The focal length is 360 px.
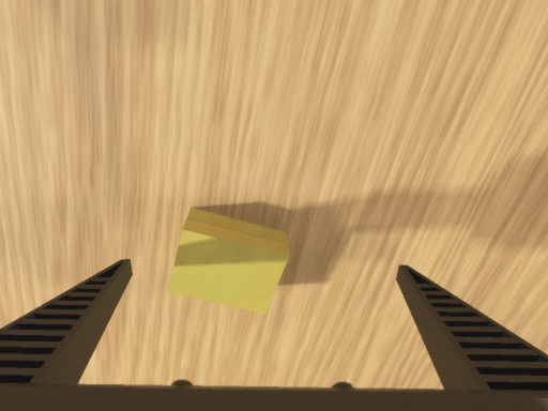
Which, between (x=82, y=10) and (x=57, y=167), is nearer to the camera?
(x=82, y=10)

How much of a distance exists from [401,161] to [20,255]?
6.92 inches

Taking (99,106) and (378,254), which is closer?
(99,106)

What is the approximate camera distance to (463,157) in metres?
0.153

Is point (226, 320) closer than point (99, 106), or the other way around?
point (99, 106)

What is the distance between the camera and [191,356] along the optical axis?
201 millimetres

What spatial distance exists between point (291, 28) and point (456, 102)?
0.230 feet

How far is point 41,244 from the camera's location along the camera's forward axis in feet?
0.542

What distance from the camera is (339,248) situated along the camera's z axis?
172mm

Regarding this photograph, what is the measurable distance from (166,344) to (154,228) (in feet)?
0.237

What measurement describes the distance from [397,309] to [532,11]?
0.140 m

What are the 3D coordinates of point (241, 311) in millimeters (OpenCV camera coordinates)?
(-17, 55, 188)

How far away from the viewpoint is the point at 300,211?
16.2 centimetres

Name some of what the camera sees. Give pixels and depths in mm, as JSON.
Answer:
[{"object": "block", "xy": [228, 261], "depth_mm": 150}]

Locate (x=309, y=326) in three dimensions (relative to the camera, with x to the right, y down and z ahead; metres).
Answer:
(0.019, 0.065, 0.194)

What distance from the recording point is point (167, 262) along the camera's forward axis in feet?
0.565

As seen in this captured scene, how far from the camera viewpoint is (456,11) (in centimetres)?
12.8

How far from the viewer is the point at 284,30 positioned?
0.423ft
